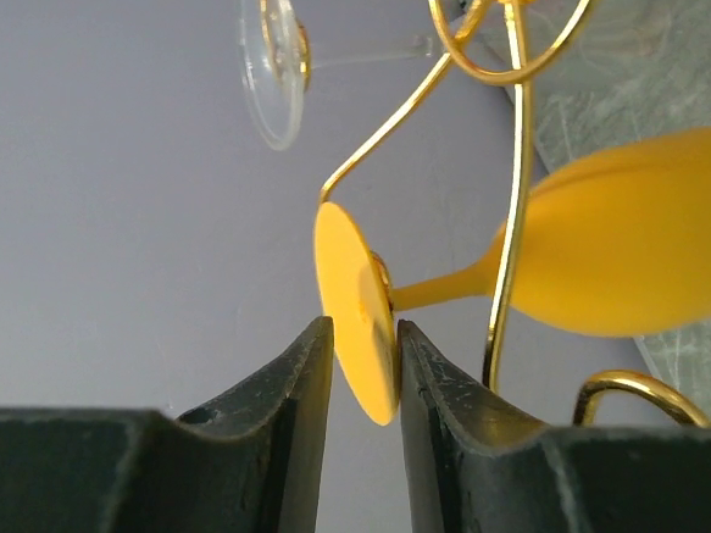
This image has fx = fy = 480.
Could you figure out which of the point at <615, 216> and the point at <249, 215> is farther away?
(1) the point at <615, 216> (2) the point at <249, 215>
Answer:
2
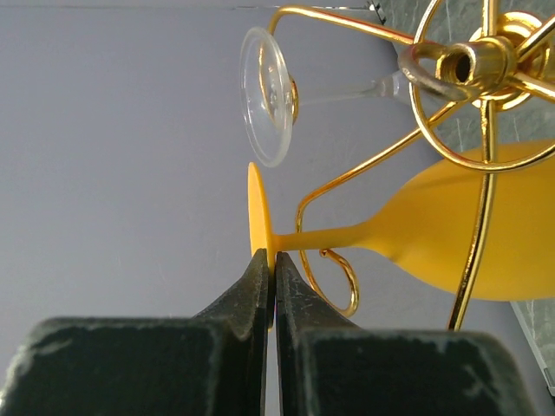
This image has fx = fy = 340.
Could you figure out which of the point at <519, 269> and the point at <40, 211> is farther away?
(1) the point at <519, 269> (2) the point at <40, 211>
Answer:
2
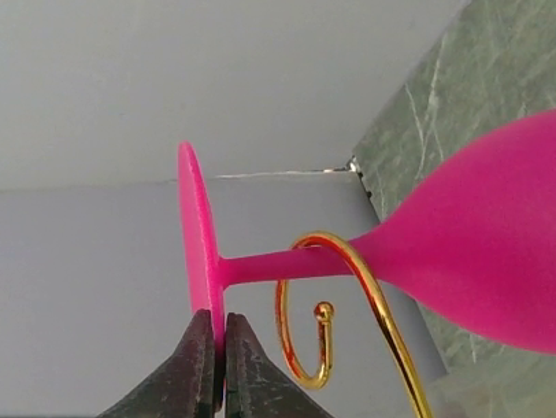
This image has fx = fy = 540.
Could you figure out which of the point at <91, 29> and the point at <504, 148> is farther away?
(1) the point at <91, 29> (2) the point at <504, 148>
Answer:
1
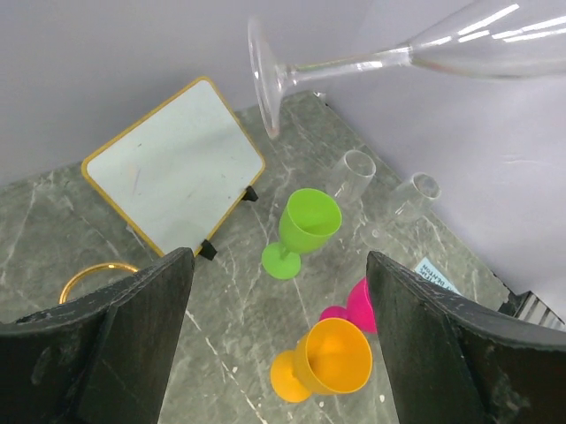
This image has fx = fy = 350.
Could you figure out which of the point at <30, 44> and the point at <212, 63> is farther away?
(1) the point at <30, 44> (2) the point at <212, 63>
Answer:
2
